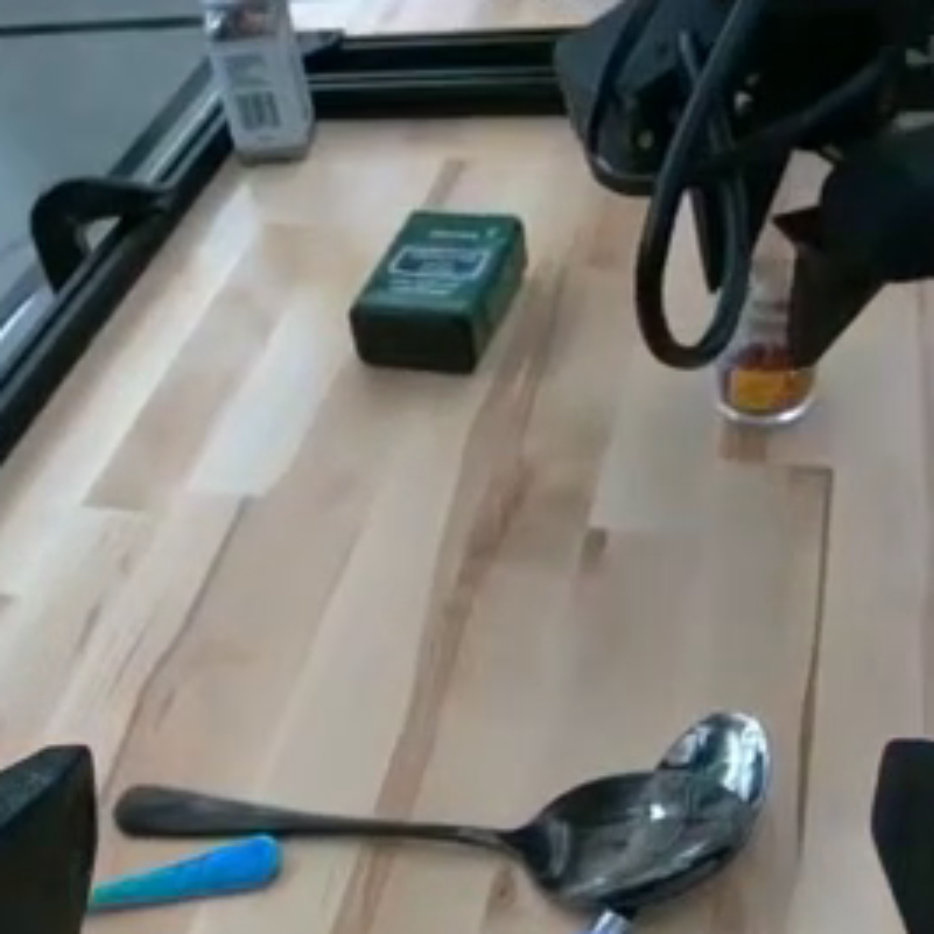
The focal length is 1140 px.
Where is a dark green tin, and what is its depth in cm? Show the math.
Pixel: (442, 288)
Opposite edges: (363, 288), (516, 296)
Size in the image = sqrt((516 - 363)^2 + (296 - 288)^2) = 153 px
True size: about 7.2 cm
Distance = focal length * true size / size in the image = 1140 * 7.2 / 153 = 53.6 cm
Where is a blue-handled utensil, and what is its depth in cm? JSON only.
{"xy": [190, 869], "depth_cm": 36.2}
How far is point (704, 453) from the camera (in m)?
0.45
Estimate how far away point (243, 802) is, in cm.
37.8
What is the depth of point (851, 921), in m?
0.32
